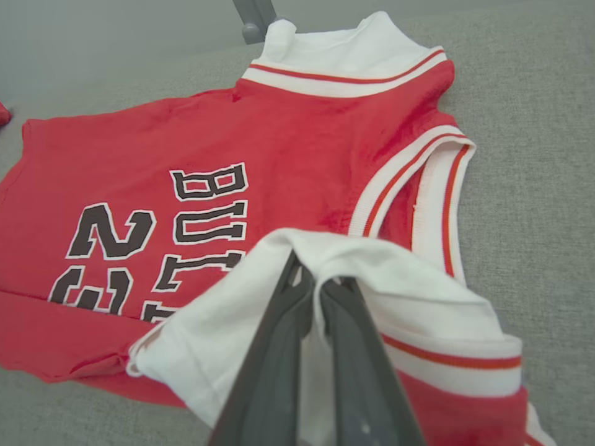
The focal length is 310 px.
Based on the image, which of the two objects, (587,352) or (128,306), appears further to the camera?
(128,306)

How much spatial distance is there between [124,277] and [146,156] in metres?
0.106

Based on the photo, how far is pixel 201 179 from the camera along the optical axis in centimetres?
22.2

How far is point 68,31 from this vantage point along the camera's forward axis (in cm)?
68.7

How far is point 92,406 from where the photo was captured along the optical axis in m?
0.177

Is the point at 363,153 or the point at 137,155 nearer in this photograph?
the point at 363,153

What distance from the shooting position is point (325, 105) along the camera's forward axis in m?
0.216

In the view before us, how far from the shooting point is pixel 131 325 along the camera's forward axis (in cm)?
18.0

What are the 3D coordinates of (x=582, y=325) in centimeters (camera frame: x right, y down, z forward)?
(12.4, 4.5, 12.6)

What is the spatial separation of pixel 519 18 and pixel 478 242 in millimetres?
205

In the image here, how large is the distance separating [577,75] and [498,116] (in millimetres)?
62

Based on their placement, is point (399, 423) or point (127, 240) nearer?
point (399, 423)

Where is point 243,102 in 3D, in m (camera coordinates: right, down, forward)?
(-0.044, -0.097, 0.247)

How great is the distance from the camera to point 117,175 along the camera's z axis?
25.7 centimetres

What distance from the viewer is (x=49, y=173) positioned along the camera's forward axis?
11.44 inches

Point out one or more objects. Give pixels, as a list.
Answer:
- sleeve [230, 323]

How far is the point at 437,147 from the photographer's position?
17.7 centimetres

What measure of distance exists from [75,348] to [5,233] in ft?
0.537
